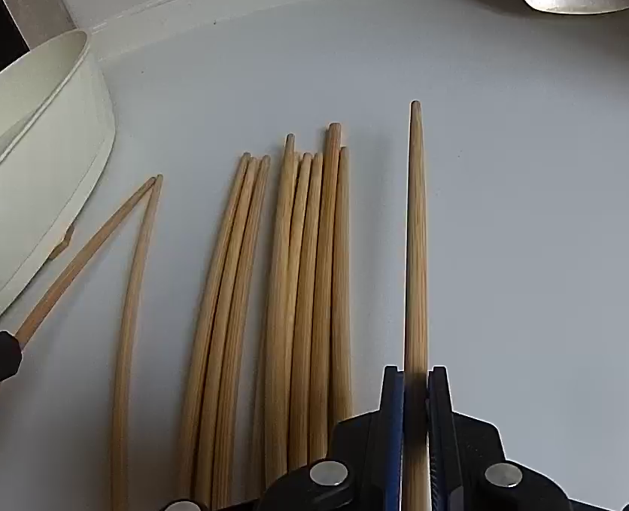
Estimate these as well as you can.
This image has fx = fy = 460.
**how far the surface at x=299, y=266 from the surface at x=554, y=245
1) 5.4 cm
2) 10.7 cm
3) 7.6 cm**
2)

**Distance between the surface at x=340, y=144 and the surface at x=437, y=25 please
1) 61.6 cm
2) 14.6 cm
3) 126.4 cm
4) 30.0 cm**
2)

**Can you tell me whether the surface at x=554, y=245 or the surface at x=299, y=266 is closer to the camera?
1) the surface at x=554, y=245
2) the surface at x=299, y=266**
1)

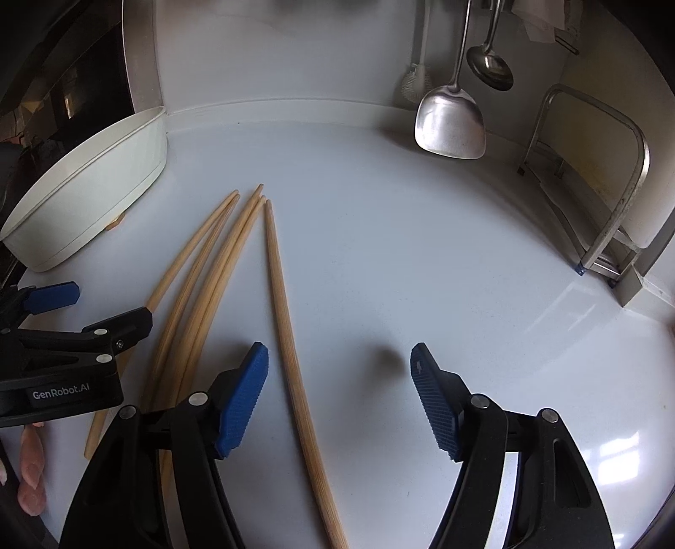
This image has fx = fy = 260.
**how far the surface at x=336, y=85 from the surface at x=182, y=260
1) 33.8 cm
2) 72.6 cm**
1)

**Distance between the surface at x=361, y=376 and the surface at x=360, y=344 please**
1.8 cm

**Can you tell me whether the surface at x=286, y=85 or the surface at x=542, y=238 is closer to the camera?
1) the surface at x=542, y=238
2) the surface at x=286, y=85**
1)

